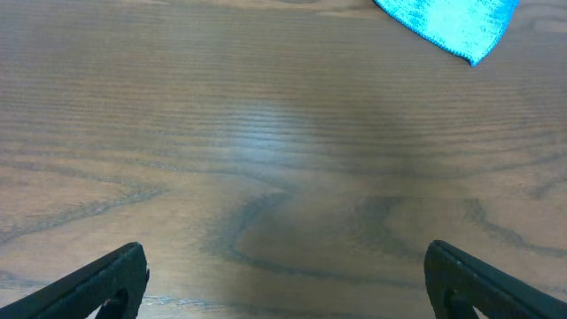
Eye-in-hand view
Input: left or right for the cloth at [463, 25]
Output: Right.
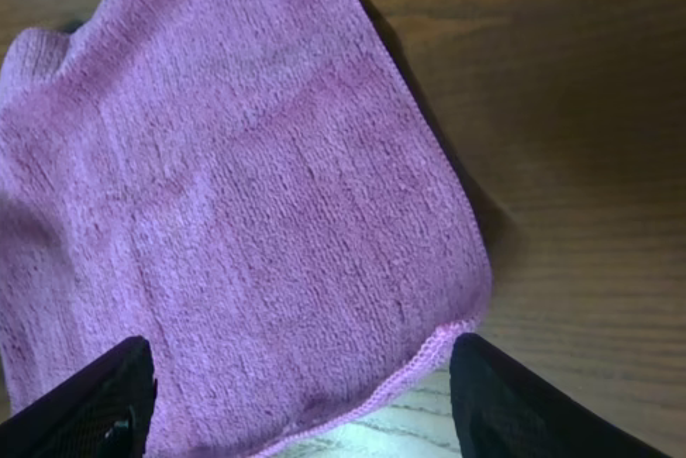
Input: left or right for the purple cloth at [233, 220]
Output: Left.
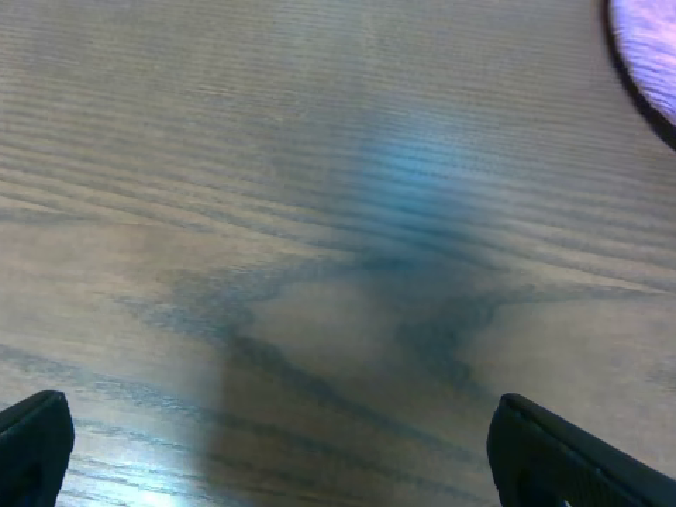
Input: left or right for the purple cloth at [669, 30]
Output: Right.
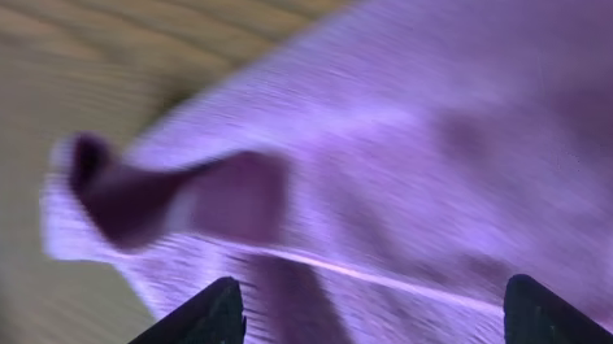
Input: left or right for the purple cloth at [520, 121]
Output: Right.
